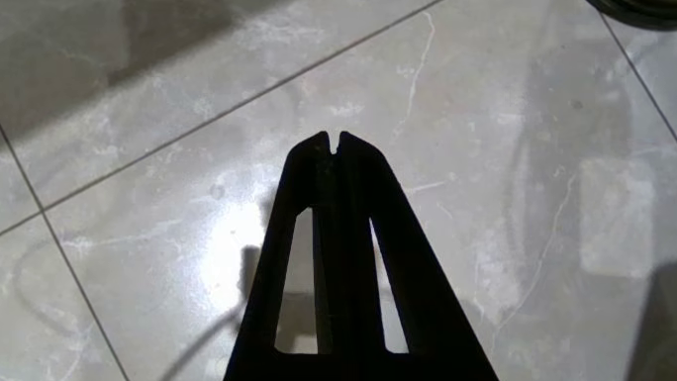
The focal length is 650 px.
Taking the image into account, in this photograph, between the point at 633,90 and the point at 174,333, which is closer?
the point at 174,333

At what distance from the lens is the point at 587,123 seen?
0.67m

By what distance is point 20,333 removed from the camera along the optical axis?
1.938ft

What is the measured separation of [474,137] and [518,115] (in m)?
0.05

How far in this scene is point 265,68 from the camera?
64.4 cm

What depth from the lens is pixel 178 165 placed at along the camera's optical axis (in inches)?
24.55

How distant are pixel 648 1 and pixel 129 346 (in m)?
0.61

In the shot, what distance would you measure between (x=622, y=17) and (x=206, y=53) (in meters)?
0.42

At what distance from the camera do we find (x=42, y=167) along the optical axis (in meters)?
0.61

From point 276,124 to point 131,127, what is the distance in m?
0.14

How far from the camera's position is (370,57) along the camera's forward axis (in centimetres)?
65.5

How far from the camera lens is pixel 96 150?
616 mm

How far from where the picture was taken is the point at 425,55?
660mm

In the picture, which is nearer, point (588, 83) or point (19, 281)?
point (19, 281)

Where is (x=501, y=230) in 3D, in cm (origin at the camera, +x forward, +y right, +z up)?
(64.7, 15.7, -4.0)

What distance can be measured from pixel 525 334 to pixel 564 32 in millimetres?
306

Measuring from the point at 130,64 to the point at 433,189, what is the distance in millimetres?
326

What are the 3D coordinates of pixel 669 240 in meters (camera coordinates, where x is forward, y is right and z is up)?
(0.660, 0.321, -0.050)

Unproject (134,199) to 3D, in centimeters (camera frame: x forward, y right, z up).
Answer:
(61.5, -20.1, -1.0)

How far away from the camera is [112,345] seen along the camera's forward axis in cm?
59.7
